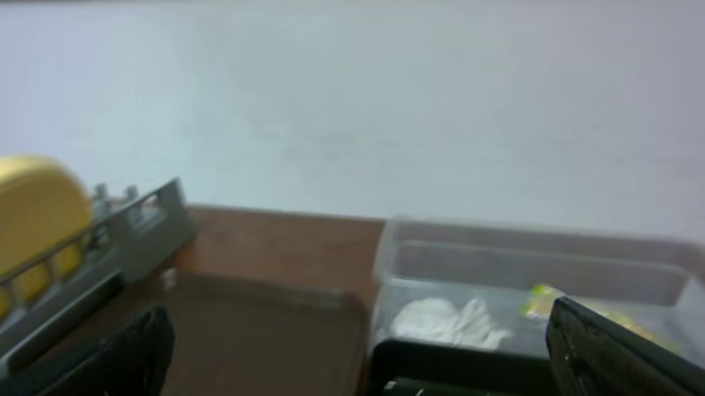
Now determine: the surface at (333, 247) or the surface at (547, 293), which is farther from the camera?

surface at (333, 247)

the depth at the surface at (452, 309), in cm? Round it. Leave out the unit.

38

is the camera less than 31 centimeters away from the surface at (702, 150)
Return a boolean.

false

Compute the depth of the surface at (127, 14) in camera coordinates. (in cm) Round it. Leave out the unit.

61

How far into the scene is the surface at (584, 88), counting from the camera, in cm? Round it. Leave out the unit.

53

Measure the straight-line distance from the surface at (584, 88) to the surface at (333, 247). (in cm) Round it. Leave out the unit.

43

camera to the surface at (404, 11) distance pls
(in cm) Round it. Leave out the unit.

54

